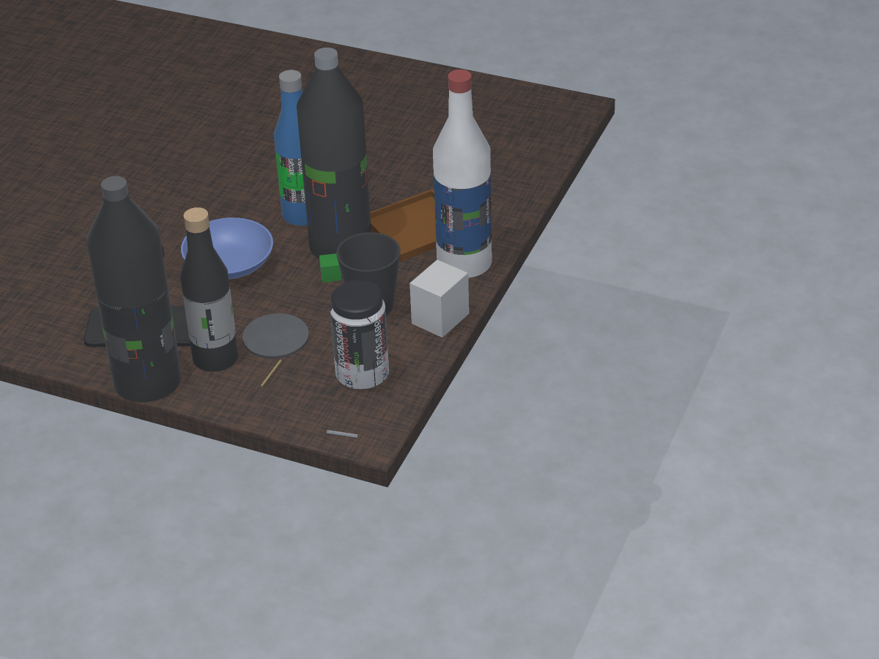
What distance is pixel (497, 247) from the camera at?
a. 1.12 m b. 1.71 m c. 2.63 m d. 0.73 m
Answer:
c
What distance is the coaster at pixel (275, 335) from the camera at?
a. 1.78 m b. 2.49 m
Answer:
b
What distance is the bottle at pixel (207, 298) from the camera at?
a. 20.02 m b. 2.37 m c. 9.83 m d. 4.82 m
Answer:
b
What distance is pixel (379, 369) from the camera at?
a. 14.80 m b. 8.06 m c. 4.39 m d. 2.39 m
Answer:
d
What distance is pixel (538, 564) from the camera at?
a. 3.04 m b. 1.95 m
Answer:
a
What distance is the bowl at pixel (239, 244) from the camera at?
a. 6.64 m b. 10.52 m c. 2.64 m d. 4.19 m
Answer:
c
Depth reading at the jar at pixel (359, 334)?
a. 2.35 m b. 3.81 m
Answer:
a
